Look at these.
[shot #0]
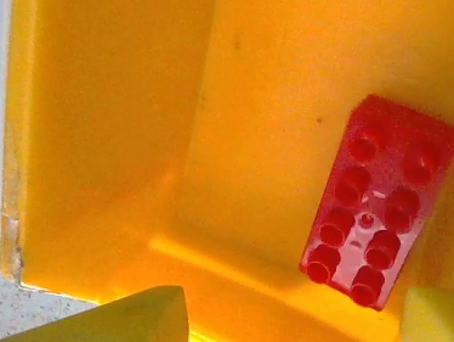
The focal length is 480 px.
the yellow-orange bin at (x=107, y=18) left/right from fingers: left by 5.0cm
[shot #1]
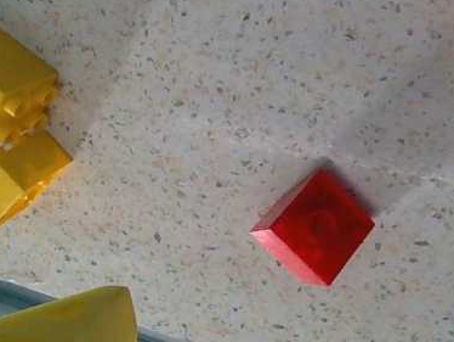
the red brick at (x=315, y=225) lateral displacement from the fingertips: right by 0.8cm
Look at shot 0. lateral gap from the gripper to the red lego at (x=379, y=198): right by 2.5cm
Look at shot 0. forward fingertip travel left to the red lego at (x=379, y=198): 5.0cm
